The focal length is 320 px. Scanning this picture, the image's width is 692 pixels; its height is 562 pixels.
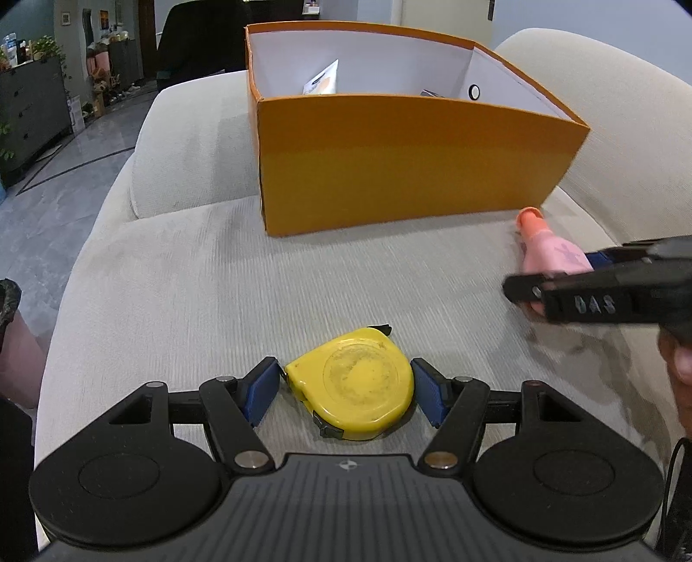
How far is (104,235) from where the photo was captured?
10.55 inches

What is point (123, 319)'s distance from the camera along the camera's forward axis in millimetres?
181

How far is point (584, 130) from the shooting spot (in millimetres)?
215

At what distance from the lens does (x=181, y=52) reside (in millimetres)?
1322

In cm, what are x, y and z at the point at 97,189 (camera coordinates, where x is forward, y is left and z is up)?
(113.9, 120.3, 48.0)

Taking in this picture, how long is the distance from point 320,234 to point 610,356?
236 millimetres

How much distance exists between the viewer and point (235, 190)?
1.059 feet

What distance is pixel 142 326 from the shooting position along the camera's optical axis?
17.7 cm

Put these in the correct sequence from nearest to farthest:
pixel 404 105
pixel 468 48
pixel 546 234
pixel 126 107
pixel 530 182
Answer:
1. pixel 404 105
2. pixel 546 234
3. pixel 530 182
4. pixel 468 48
5. pixel 126 107

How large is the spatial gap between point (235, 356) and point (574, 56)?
0.626m

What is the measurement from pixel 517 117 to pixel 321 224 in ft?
0.559

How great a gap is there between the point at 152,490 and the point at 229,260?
19.0 cm

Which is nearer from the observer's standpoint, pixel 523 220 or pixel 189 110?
pixel 523 220

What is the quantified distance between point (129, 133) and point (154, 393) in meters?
2.534

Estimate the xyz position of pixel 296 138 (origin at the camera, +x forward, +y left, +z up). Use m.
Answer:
(0.170, 0.031, 0.087)

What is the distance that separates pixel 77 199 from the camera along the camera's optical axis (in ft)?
3.553

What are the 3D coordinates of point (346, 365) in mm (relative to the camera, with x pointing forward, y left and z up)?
(135, 2, -31)

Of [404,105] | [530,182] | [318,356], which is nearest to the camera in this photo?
[318,356]

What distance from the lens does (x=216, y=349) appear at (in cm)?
16.9

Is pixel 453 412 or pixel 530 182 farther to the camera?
pixel 530 182

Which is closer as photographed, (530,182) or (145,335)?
(145,335)

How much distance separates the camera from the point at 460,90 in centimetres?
37.3

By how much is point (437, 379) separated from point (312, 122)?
14.5 cm
